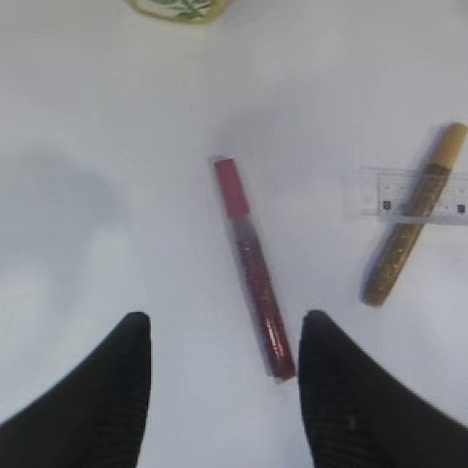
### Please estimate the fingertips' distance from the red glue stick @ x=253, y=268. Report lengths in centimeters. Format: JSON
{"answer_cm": 14.7}

